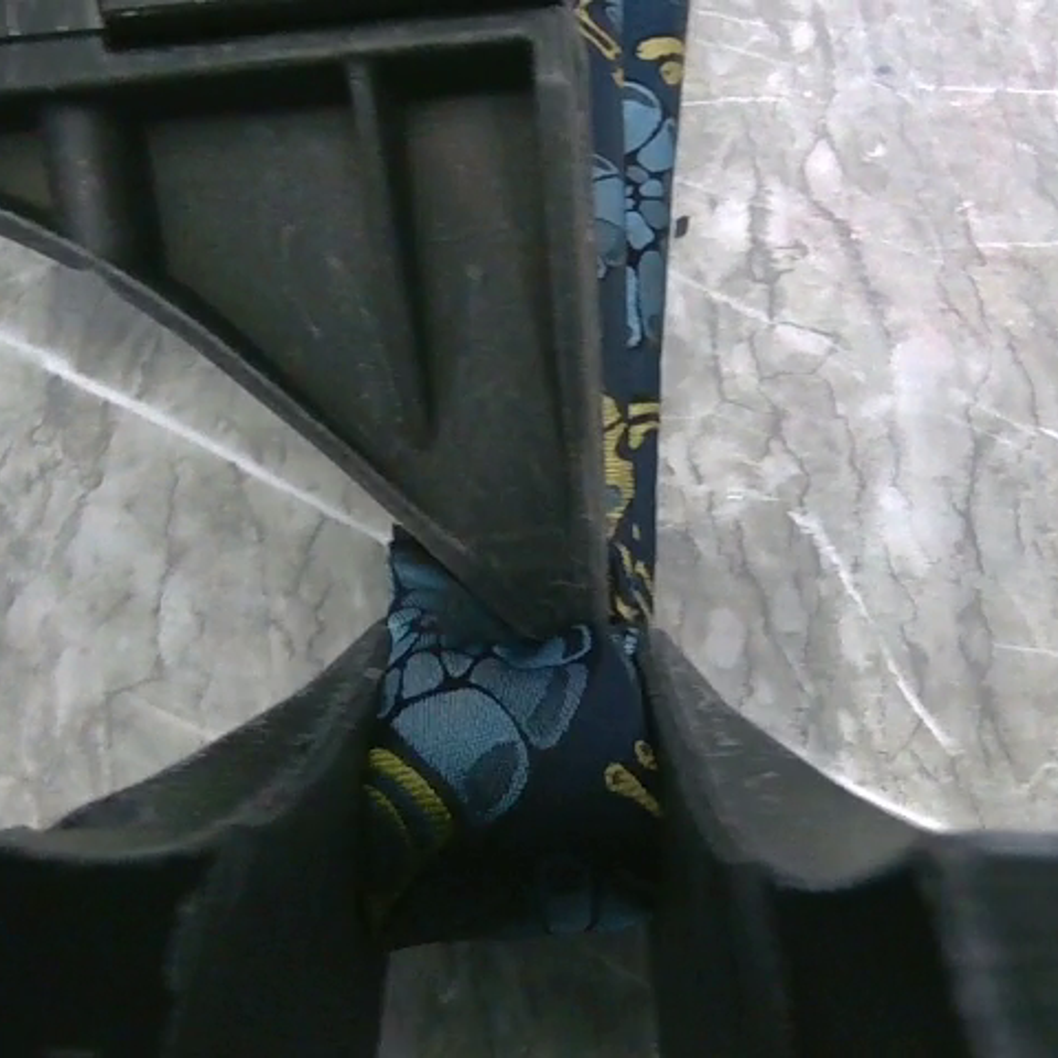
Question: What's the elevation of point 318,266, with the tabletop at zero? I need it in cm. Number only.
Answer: 5.0

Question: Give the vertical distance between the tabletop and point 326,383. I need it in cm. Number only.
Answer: 4.0

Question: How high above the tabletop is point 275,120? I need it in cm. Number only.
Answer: 6.1

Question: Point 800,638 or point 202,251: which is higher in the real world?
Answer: point 202,251

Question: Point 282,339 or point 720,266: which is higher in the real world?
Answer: point 282,339

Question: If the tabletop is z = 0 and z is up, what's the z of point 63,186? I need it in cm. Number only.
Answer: 5.9

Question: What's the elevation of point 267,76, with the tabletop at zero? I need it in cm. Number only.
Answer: 7.0

